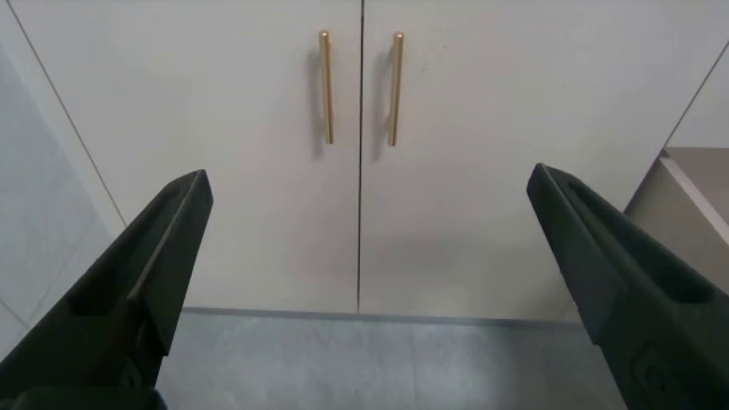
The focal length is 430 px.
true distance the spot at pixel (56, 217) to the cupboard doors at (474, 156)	24.0 inches
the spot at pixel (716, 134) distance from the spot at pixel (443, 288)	19.0 inches
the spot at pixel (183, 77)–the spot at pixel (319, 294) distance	20.1 inches
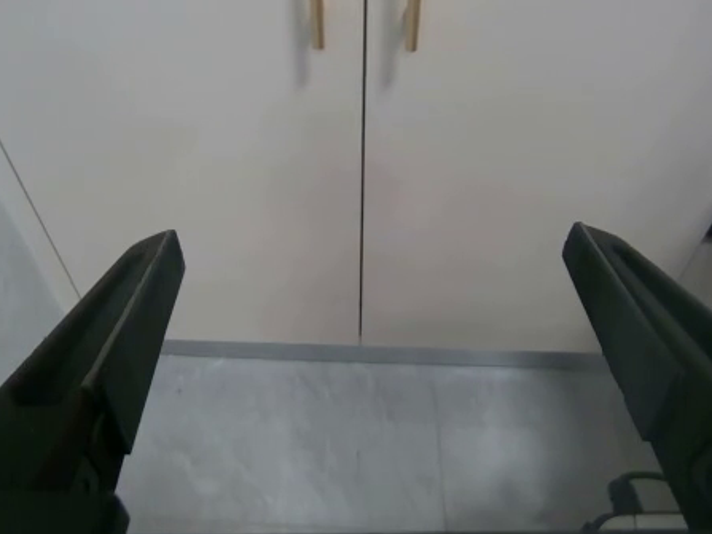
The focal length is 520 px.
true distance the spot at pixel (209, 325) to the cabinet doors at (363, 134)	15.8 inches
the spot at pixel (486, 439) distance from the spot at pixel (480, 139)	19.7 inches
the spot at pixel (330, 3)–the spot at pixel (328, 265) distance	12.9 inches
